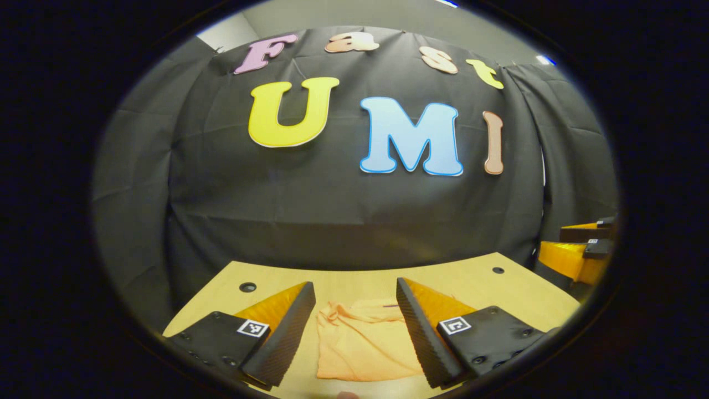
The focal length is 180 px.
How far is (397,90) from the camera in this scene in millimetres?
534

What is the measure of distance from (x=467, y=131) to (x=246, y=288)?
39.62 inches

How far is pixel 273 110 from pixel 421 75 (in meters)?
0.624

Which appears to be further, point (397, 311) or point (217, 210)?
point (217, 210)

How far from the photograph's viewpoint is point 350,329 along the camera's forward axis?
0.951 ft

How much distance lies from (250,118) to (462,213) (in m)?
0.895

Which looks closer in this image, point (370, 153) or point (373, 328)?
point (373, 328)

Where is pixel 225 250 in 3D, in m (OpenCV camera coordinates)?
(-0.527, 0.214, 0.563)

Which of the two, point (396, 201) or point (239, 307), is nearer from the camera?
point (239, 307)

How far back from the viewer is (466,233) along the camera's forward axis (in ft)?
1.960

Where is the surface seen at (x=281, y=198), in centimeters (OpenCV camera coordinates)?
(-24.3, -2.0, 55.7)

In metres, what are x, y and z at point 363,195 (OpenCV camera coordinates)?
(0.030, -0.032, 0.564)

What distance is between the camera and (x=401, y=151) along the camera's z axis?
1.810ft

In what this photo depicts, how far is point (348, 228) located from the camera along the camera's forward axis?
1.879 ft

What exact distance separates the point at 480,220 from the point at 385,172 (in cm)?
46.4

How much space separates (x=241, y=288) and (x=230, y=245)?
0.819 ft

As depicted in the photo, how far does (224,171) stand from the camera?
51.8cm

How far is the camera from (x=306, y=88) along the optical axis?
1.710 feet

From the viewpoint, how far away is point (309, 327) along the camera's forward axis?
0.292 metres

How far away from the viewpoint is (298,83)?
509 millimetres

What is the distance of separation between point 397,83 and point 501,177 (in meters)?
0.627
